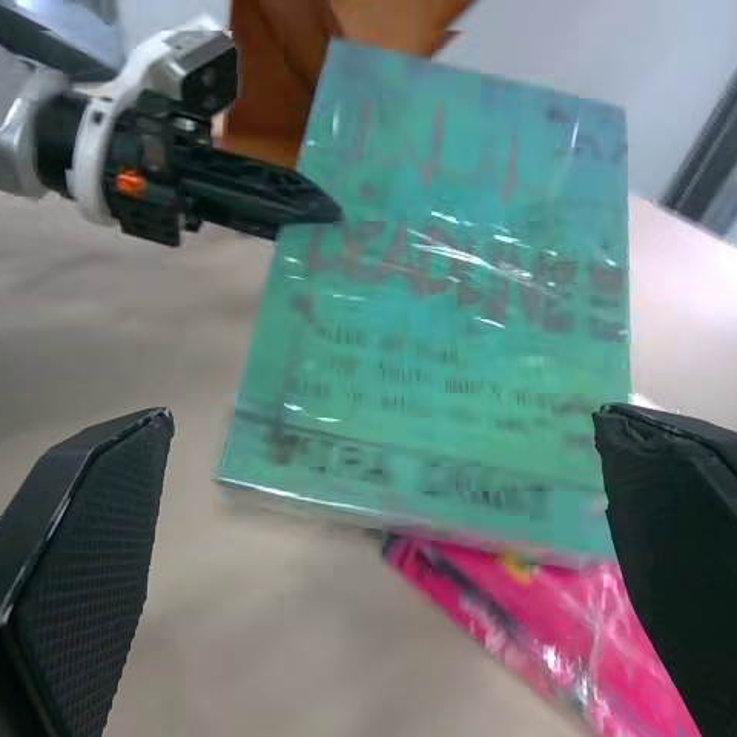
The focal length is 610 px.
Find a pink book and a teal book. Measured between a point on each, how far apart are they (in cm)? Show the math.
Pink book: at (559, 625), depth ≈ 24.9 cm
Teal book: at (441, 344), depth ≈ 24.3 cm
Offset in the image plane ≈ 12.7 cm
Depth offset = 24.9 - 24.3 = 0.6 cm
Distance = sqrt(offset in the image plane^2 + depth offset^2) = sqrt(12.7^2 + 0.6^2) = 12.7 cm
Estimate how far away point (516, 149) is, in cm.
27.7
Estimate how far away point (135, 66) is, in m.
0.277
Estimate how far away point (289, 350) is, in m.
0.241
